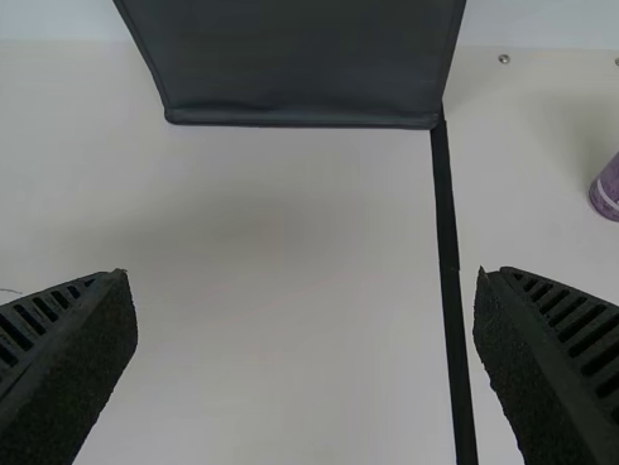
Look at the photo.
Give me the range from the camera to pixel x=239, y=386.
about 0.422 meters

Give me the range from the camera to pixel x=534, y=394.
about 0.079 meters

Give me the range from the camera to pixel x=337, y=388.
about 0.416 meters

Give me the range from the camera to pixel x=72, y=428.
about 0.087 meters

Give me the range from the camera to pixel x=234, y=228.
about 0.492 meters

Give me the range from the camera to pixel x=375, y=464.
about 0.388 meters

